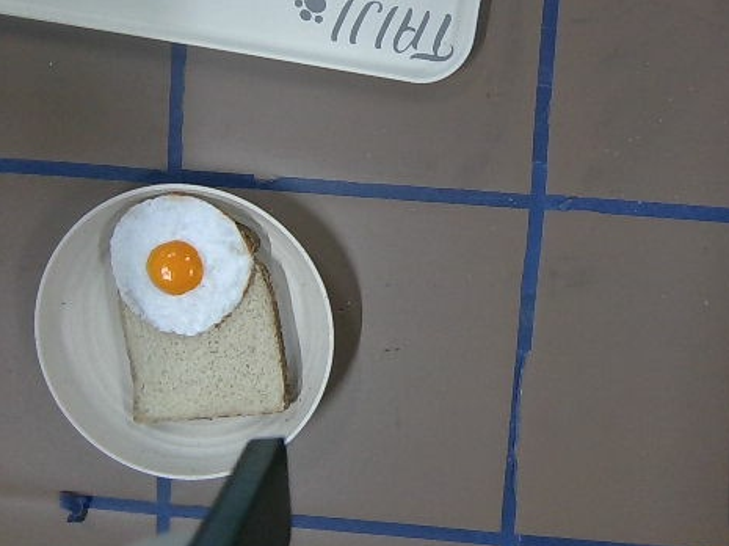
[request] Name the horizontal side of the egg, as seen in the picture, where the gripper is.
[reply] Right.
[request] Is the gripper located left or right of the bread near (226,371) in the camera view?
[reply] Right.
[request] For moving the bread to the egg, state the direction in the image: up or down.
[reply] Up.
